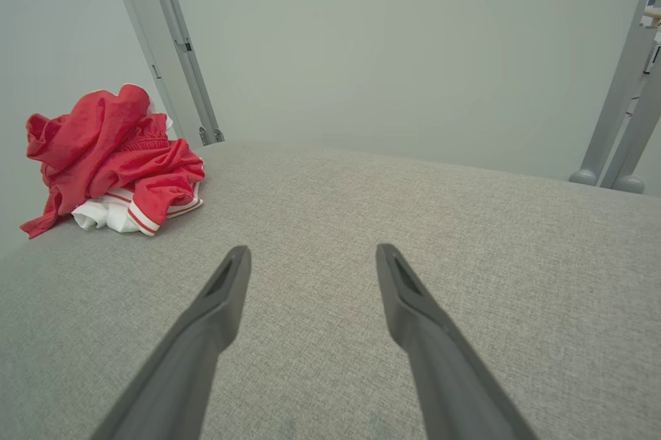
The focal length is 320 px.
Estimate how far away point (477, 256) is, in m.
0.238
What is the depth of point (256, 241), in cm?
29.7
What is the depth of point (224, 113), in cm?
98.6
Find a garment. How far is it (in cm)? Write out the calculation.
Pixel: (111, 160)
Opposite edges: (110, 92), (113, 229)
Span in the image = √((113 - 110)² + (229 - 92)²) = 137 px
Physical span ≈ 16.2 cm
Distance from the camera = focal length × physical span / span in the image = 320 × 16.2 / 137 = 37.8 cm
